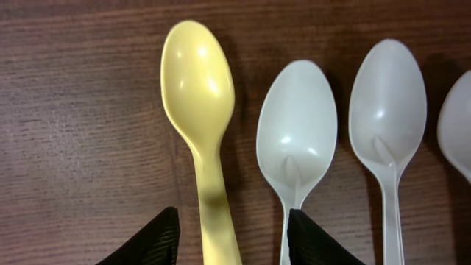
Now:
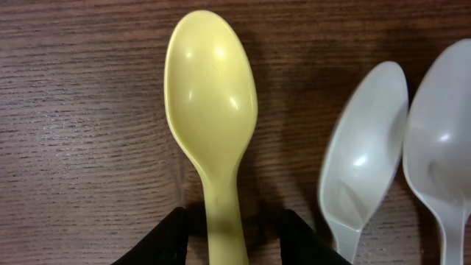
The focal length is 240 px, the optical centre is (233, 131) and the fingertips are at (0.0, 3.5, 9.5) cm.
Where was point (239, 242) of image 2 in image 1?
[225, 211]
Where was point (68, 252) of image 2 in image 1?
[84, 219]
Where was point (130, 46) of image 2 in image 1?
[132, 49]
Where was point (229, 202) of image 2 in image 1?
[214, 169]
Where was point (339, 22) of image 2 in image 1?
[298, 27]
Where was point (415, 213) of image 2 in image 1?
[364, 177]
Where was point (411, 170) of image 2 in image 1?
[356, 142]
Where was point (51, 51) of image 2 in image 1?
[67, 54]
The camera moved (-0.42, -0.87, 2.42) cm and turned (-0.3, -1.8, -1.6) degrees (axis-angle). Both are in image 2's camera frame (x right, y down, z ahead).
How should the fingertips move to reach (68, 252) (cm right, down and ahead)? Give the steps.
In image 1: (84, 219)
Lens distortion: small
Corrected for the turn = (84, 219) rotated by (0.3, 1.8, 1.6) degrees = (92, 212)
Shift in y = 212 - 252 = -40 px
Pixels from centre = 212 - 131 = 81 px
Depth = (focal length * move down - pixels from centre * move ahead) / shift = (240 * (-0.87) - 81 * 2.42) / (-40) = (-208.8 - 196.02) / (-40) = -404.82 / (-40) = 10.1 cm
Right of the camera: about -7.1 cm
Down from the camera: about 5.2 cm
Offset = (right, down, depth) - fingertips = (-7.1, 5.2, 10.1) - (0.0, 3.5, 9.5) = (-7.1, 1.7, 0.6) cm
Between the fingers? no
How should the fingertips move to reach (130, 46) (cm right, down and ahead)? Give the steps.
In image 1: (132, 49)
Lens distortion: small
Corrected for the turn = (132, 49) rotated by (0.3, 1.8, 1.6) degrees = (143, 46)
Shift in x = 143 - 130 = 13 px
Pixels from centre = 143 - 233 = -90 px
Depth = (focal length * move right - pixels from centre * move ahead) / shift = (240 * (-0.42) - (-90) * 2.42) / 13 = (-100.8 - (-217.8)) / 13 = 117 / 13 = 9.0 cm
Right of the camera = (x - centre x) * depth / focal length = (130 - 233) * 9.0 / 240 = -3.9 cm
Down from the camera = (y - centre y) * depth / focal length = (46 - 131) * 9.0 / 240 = -3.2 cm
Offset = (right, down, depth) - fingertips = (-3.9, -3.2, 9.0) - (0.0, 3.5, 9.5) = (-3.9, -6.7, -0.5) cm
Between the fingers? no
